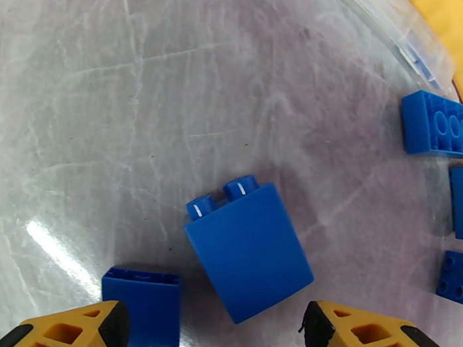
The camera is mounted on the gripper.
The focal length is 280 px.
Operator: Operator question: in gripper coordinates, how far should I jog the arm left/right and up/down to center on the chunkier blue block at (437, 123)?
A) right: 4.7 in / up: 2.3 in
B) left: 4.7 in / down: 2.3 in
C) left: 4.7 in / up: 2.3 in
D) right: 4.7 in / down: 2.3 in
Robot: A)
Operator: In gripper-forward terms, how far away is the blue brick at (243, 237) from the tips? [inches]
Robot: 0.4 in.
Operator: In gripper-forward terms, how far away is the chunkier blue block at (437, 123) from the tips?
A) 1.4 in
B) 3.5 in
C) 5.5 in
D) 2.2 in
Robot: D)
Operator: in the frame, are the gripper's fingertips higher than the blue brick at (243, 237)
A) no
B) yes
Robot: A)
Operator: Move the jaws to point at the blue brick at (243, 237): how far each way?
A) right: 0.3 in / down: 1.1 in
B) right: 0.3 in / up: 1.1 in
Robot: B)
